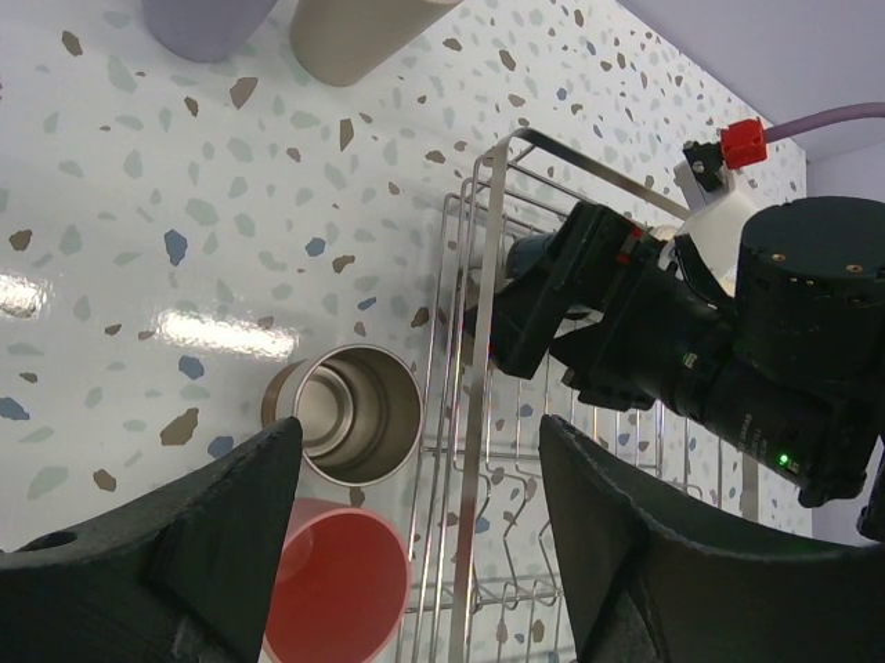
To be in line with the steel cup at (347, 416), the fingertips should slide 6.3 cm to the left.
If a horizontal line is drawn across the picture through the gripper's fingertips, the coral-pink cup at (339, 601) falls below it.
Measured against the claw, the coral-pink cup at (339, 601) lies left.
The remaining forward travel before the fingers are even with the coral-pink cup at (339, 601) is 0.6 cm.
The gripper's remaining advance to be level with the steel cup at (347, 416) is 12.8 cm.
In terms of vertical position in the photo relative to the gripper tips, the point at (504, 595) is further down.
